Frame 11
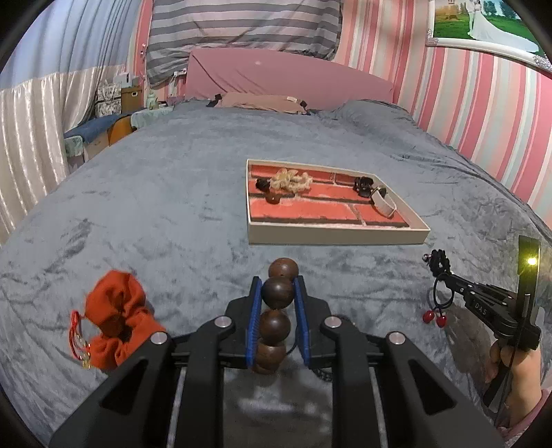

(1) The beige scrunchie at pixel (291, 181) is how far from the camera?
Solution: 0.429 m
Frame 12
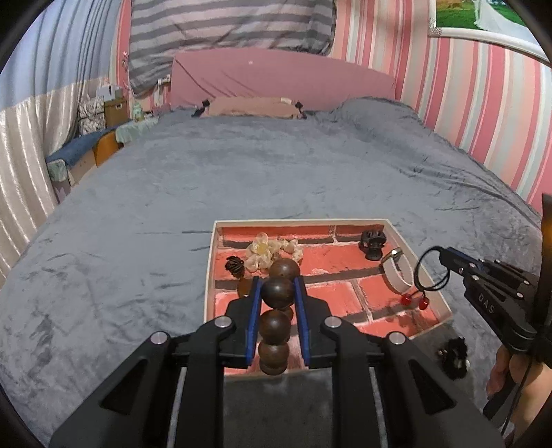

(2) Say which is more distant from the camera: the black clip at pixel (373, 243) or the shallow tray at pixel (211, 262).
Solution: the black clip
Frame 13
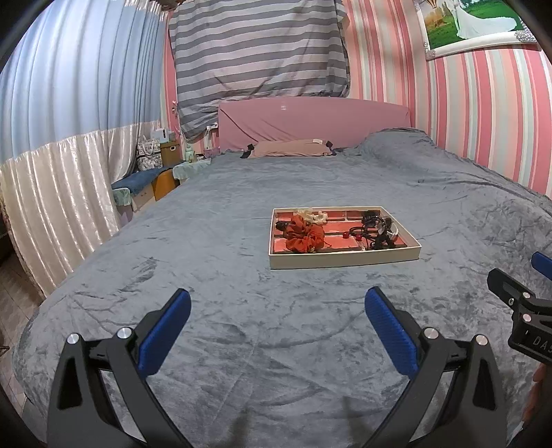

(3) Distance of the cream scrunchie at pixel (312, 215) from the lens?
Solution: 0.595 m
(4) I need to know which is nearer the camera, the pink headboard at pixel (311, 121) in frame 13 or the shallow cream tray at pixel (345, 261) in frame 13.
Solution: the shallow cream tray
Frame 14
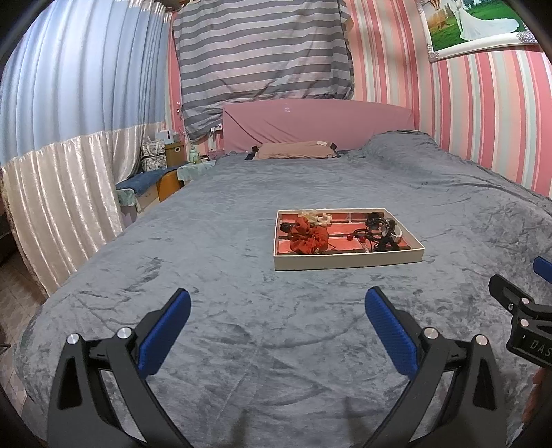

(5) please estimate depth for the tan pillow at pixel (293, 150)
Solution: 1.790 m
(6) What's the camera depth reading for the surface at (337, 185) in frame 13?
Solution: 0.905 m
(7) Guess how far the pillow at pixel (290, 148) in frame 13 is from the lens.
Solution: 1.778 m
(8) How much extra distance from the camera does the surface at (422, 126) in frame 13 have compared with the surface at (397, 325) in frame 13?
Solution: 1.501 m
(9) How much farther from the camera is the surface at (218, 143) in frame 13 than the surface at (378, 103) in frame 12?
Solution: 0.723 m
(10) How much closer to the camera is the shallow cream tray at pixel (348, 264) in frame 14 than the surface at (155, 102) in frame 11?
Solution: 1.143 m
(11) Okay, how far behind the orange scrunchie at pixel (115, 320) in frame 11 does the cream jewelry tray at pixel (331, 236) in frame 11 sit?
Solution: 0.165 m
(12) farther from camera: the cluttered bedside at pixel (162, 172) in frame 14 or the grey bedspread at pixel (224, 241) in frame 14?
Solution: the cluttered bedside
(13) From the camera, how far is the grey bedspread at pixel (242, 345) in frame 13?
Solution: 0.262 m
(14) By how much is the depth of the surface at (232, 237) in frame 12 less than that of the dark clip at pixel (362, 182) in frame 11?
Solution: 0.098 m
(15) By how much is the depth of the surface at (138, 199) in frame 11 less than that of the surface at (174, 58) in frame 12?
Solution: 0.870 m
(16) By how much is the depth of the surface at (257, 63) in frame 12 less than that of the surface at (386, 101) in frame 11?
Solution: 0.325 m
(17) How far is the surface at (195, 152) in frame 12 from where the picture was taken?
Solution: 0.668 m
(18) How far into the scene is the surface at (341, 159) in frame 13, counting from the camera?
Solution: 1.485 m
